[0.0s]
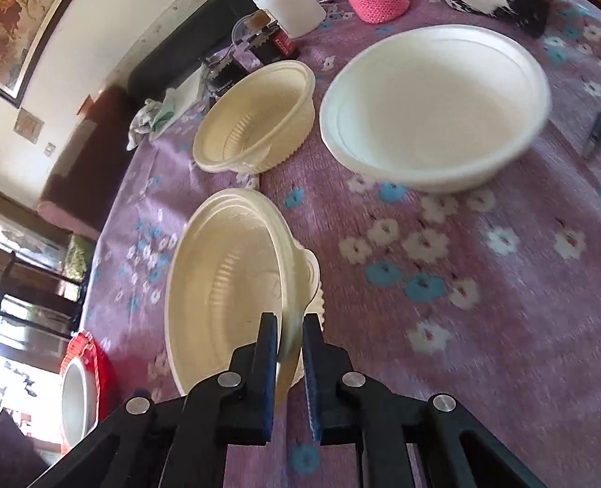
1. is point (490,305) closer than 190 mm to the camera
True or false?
true
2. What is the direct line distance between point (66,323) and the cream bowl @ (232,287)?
1837 mm
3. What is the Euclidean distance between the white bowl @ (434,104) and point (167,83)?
1662 mm
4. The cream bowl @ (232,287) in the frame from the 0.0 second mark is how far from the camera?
185 mm
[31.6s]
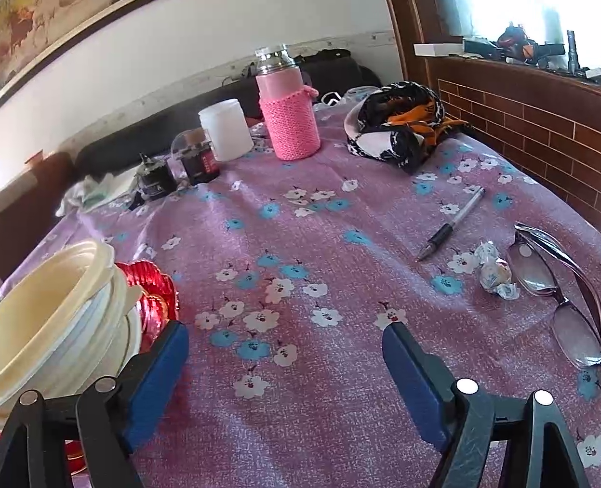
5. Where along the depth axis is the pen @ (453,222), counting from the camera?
242 mm
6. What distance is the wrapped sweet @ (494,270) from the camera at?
173 mm
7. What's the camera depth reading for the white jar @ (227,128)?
506 mm
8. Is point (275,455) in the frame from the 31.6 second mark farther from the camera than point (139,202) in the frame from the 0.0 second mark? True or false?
false
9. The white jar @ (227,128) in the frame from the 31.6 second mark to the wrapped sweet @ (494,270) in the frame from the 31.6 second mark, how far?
487 mm
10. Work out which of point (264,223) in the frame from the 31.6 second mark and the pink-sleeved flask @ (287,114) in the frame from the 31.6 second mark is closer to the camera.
point (264,223) in the frame from the 31.6 second mark
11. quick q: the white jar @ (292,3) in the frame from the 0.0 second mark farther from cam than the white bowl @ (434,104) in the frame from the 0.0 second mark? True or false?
true
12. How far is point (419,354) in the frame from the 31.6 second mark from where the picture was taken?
86 mm
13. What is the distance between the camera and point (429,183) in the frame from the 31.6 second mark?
308 mm
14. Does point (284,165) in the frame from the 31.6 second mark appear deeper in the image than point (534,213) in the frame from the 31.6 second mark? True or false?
true
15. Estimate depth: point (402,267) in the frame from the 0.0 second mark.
171 mm
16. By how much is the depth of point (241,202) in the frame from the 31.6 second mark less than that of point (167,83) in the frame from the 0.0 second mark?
1004 mm
